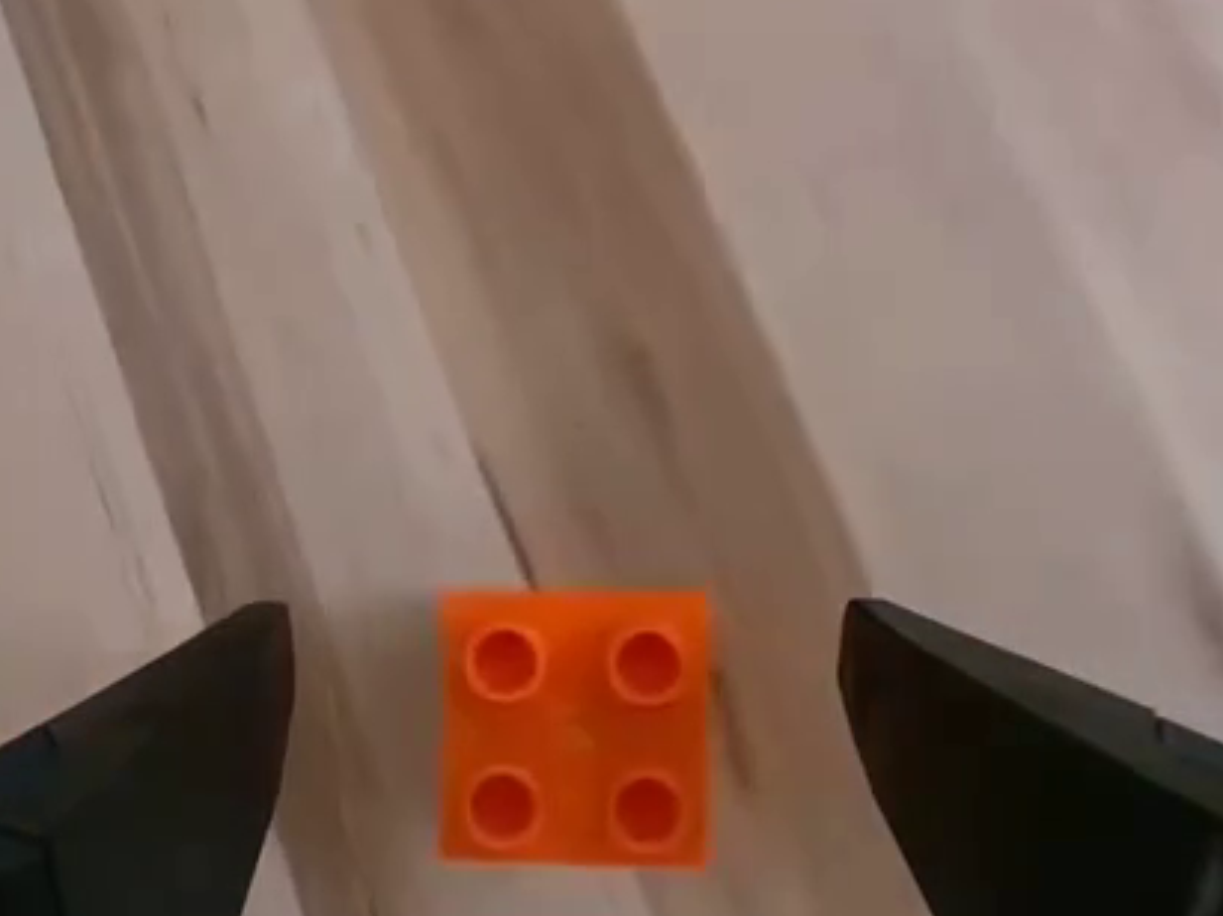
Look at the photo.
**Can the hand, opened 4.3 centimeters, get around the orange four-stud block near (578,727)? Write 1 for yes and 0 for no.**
1

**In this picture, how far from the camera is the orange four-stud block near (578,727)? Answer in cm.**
about 10.9 centimeters

